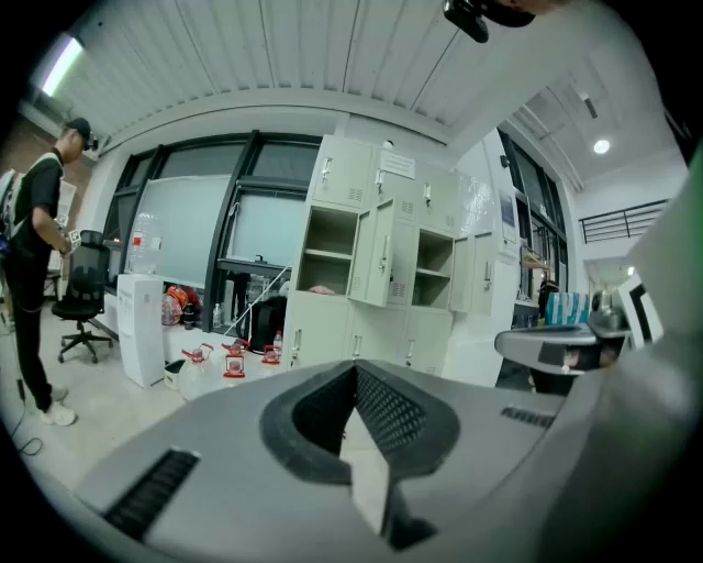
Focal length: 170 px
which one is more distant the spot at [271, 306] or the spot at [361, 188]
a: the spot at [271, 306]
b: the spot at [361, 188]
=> a: the spot at [271, 306]
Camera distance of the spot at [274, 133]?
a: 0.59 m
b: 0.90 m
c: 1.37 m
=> c: 1.37 m
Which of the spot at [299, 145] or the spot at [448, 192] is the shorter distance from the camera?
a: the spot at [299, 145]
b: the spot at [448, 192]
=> b: the spot at [448, 192]
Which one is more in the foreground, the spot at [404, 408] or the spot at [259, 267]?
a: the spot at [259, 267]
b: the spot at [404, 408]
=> b: the spot at [404, 408]
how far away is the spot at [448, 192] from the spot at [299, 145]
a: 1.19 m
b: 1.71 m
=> b: 1.71 m
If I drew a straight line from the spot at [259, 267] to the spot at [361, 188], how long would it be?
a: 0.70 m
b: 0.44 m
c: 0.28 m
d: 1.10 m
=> d: 1.10 m
